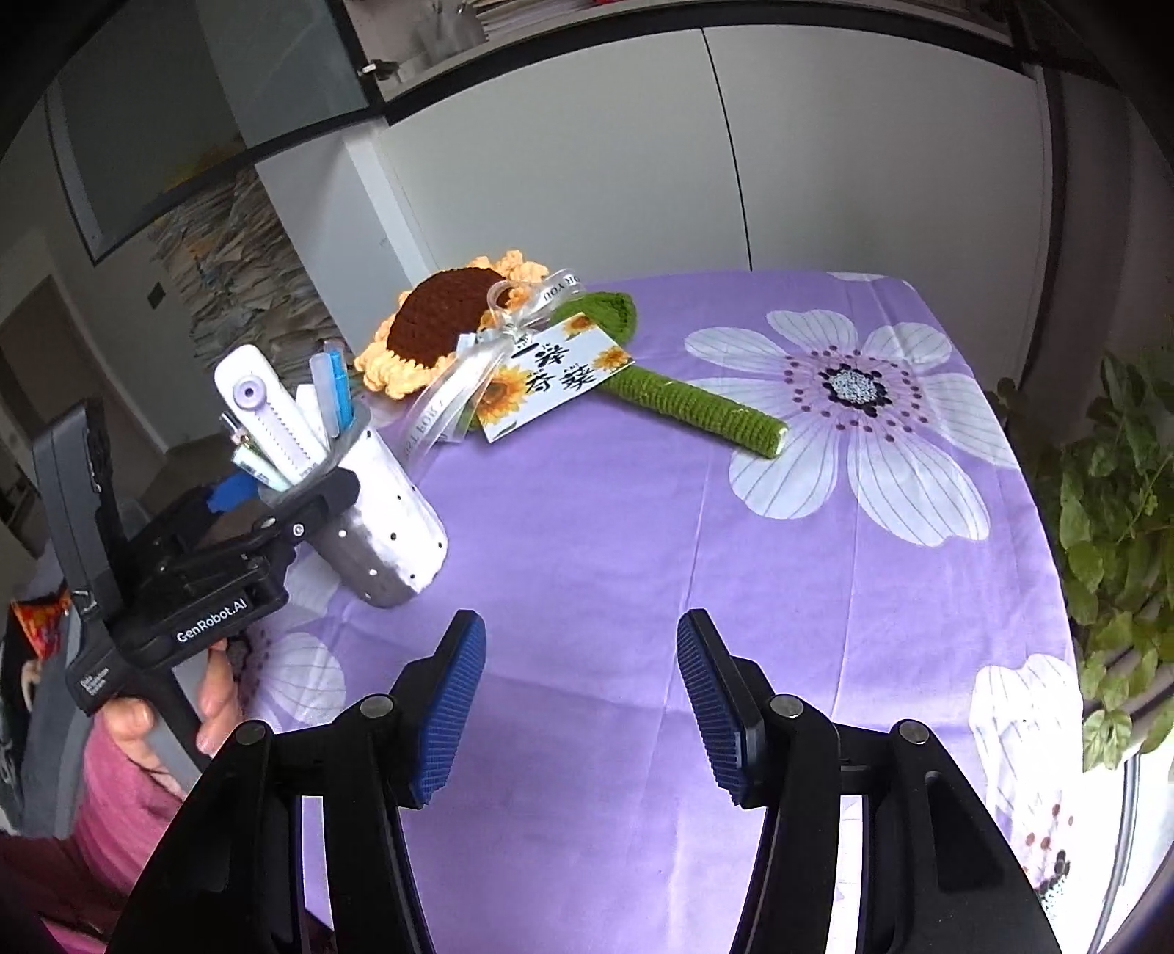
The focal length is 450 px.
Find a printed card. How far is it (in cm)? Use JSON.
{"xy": [569, 359], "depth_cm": 30.4}
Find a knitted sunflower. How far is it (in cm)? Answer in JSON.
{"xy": [413, 346], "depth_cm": 36.2}
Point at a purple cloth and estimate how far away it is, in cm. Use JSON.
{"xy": [580, 826], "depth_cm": 14.2}
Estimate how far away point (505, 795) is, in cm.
15.7
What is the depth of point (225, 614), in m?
0.12
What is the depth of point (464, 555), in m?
0.25
